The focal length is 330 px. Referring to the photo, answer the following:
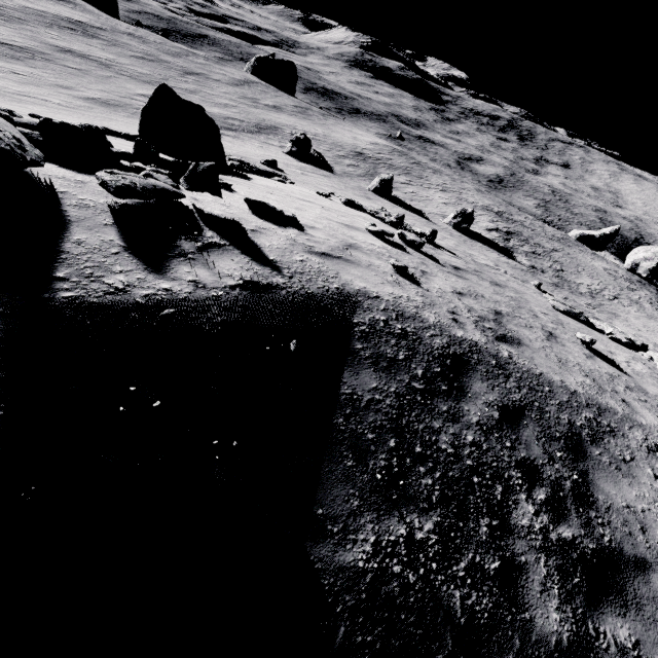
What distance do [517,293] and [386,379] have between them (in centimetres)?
1149

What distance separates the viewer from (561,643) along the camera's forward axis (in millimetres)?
2936

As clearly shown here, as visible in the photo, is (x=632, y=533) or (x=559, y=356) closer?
(x=632, y=533)

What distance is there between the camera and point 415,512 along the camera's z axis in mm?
3350

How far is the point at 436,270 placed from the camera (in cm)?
981

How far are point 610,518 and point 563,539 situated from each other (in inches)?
40.8

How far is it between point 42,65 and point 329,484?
176 feet

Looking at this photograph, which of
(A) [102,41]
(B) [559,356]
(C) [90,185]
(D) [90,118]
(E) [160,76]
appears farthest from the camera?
(A) [102,41]

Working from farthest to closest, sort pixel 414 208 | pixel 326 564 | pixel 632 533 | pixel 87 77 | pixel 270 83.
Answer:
pixel 270 83 → pixel 87 77 → pixel 414 208 → pixel 632 533 → pixel 326 564

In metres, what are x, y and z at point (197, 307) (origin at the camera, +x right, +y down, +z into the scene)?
(-1.45, -0.23, 3.63)

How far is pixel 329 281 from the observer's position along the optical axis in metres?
5.28

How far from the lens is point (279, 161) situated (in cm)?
3262

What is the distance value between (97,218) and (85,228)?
13.8 inches

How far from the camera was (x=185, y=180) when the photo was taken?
5539mm

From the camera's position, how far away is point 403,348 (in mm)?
4973

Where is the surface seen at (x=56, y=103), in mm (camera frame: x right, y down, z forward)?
(-21857, -18070, 26344)

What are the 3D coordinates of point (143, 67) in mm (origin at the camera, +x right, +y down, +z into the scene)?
(-28468, -40138, 50469)

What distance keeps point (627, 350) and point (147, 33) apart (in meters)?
104

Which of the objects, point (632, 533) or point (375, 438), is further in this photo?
point (632, 533)

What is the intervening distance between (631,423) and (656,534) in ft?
8.21

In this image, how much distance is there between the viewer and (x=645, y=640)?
10.4ft

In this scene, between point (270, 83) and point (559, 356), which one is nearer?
point (559, 356)

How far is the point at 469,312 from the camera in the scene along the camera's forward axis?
7.32m
